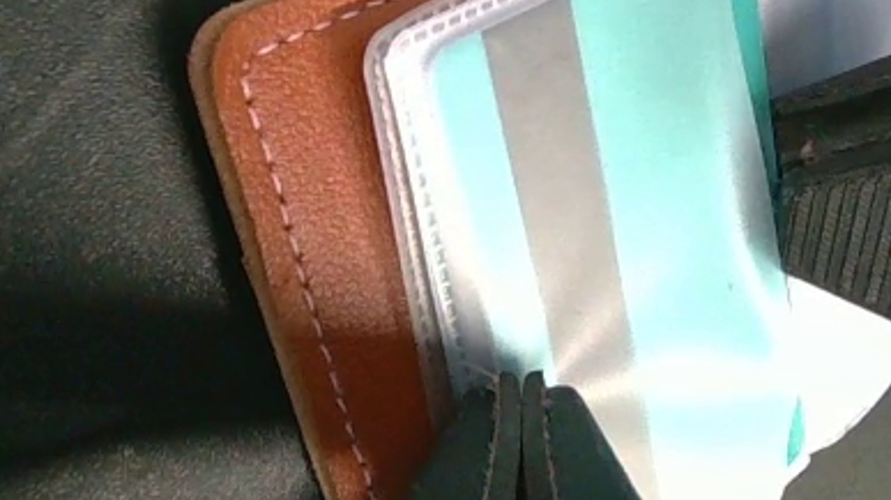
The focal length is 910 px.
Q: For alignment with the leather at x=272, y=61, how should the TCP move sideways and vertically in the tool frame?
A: left: 2.1 cm / up: 4.3 cm
